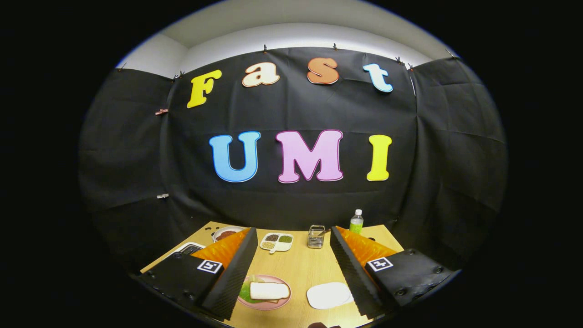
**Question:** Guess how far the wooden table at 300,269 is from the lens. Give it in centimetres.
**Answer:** 49.3

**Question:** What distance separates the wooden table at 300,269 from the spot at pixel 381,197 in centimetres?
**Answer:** 70.0

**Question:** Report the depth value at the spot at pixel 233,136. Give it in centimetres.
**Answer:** 80.9

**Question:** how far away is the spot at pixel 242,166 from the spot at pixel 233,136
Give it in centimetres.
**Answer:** 21.3

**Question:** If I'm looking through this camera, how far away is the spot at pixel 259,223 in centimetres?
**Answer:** 89.8

